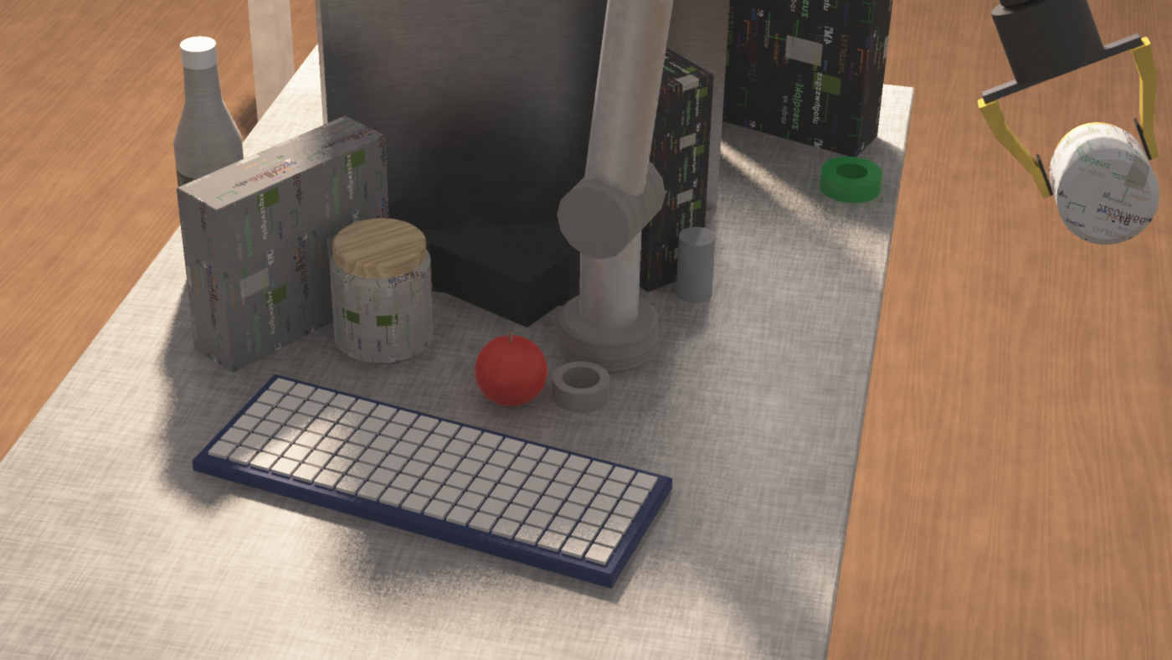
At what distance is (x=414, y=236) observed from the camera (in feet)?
5.469

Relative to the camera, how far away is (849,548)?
8.394 feet

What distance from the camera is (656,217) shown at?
5.740ft

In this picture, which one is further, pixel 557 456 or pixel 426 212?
pixel 426 212

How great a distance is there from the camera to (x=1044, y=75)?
137.6 cm

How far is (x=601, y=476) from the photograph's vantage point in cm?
153.4

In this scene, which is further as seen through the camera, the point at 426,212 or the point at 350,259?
the point at 426,212

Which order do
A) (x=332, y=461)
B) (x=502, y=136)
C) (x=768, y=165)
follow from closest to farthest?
(x=332, y=461), (x=502, y=136), (x=768, y=165)

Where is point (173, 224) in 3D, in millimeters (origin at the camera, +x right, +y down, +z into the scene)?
(-678, -173, 3217)

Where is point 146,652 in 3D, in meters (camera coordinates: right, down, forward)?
(-0.310, 0.228, 1.383)

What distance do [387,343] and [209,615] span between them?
33.4 centimetres

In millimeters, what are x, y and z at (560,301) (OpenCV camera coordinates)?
(-23, -26, 1768)

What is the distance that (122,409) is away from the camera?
1.626 metres

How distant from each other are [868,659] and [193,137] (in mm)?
1122

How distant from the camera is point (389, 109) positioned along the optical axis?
179.9cm

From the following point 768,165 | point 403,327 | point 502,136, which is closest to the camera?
point 403,327

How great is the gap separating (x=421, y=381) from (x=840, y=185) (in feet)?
1.658

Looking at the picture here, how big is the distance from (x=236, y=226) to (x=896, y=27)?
252.9 cm

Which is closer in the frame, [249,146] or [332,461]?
[332,461]

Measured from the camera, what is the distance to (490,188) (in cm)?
186.2

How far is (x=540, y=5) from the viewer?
1.767 meters

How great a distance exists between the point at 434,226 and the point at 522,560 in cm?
50.1

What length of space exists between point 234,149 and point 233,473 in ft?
1.070
